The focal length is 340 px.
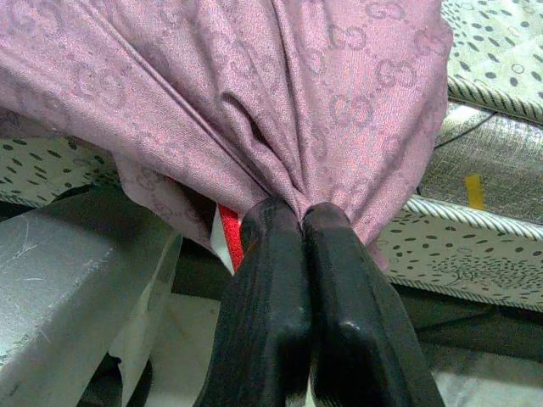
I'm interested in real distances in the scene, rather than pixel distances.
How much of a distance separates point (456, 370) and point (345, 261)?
648 millimetres

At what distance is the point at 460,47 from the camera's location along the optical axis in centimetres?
21.0

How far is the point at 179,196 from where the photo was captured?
120mm

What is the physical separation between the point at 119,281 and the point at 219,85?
0.108 meters

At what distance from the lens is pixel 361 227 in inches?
4.55

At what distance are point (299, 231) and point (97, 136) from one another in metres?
0.071

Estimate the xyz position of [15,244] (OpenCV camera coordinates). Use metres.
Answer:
(-0.103, 0.017, 0.138)

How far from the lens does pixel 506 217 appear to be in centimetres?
25.0

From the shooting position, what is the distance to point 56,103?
0.105 m

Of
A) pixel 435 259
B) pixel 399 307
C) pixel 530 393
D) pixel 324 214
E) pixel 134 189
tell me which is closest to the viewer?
pixel 399 307

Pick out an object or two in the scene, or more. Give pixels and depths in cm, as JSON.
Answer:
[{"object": "red strip", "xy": [232, 233], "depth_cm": 10.3}]

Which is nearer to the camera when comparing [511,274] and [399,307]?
[399,307]

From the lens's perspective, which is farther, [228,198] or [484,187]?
[484,187]

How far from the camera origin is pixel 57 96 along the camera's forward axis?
10.5cm

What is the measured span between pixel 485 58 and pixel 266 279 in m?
0.225

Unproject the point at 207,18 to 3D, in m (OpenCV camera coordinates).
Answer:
(-0.020, -0.056, 0.105)

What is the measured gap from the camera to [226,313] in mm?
63

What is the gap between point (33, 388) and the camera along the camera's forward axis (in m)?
0.104
